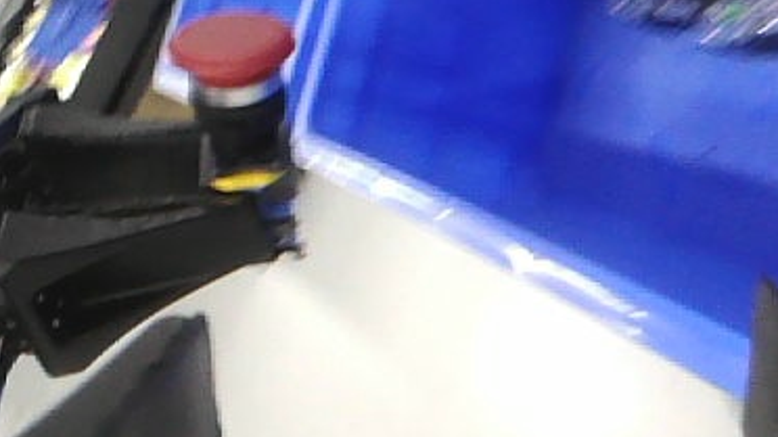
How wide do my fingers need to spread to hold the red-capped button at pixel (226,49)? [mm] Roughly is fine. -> approx. 36 millimeters
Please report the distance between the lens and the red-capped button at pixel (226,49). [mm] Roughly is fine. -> approx. 306 millimeters
